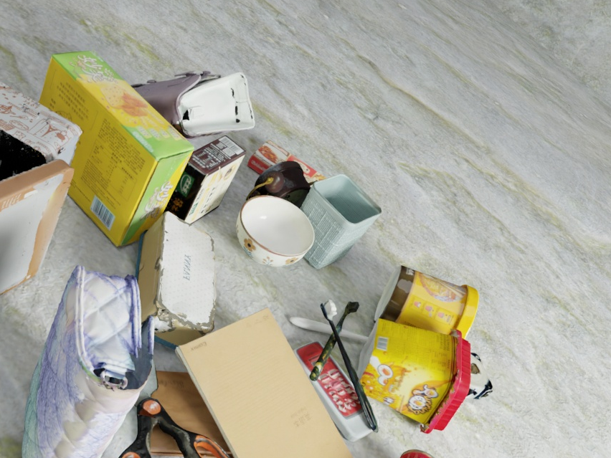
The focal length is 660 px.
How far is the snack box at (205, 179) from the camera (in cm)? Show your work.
Edge pixels: (227, 136), (185, 221)
Actual size ≈ 13.3 cm
Size in the image = √((227 − 185)² + (221 − 136)²) = 95 px
Depth = focal length × actual size ÷ size in the image = 660 × 13.3 ÷ 95 = 92.4 cm
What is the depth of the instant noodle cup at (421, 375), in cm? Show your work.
Edge pixels: (422, 328), (422, 432)
Actual size ≈ 13.4 cm
Size in the image = 432 − 328 = 104 px
Depth = focal length × actual size ÷ size in the image = 660 × 13.4 ÷ 104 = 85.0 cm
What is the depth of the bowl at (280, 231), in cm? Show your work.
Edge pixels: (236, 231), (314, 231)
Actual size ≈ 11.2 cm
Size in the image = 314 − 236 = 78 px
Depth = focal length × actual size ÷ size in the image = 660 × 11.2 ÷ 78 = 94.8 cm
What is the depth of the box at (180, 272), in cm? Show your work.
Edge pixels: (171, 213), (171, 348)
Actual size ≈ 16.5 cm
Size in the image = 348 − 213 = 135 px
Depth = focal length × actual size ÷ size in the image = 660 × 16.5 ÷ 135 = 80.7 cm
